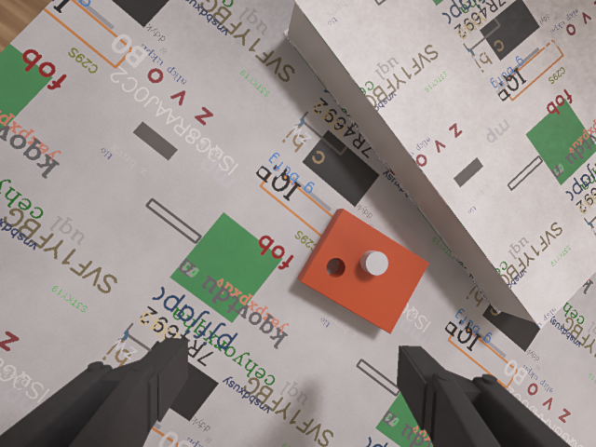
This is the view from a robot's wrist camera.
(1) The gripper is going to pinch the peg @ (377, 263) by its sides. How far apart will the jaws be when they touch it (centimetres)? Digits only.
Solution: 1.3
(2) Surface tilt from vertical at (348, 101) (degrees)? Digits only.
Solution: 0
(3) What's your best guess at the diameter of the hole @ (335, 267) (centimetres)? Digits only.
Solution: 1.1
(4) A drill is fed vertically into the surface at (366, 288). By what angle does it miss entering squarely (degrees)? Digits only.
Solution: 0
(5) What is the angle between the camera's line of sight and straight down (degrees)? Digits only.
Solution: 10
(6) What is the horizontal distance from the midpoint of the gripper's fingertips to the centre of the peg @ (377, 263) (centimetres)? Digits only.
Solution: 6.5
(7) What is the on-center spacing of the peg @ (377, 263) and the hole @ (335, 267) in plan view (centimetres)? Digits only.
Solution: 2.2
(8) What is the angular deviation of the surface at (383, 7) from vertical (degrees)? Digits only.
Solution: 90
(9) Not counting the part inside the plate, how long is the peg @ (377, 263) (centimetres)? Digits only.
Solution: 0.8
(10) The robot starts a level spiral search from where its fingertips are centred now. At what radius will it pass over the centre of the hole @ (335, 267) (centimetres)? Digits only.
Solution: 4.6
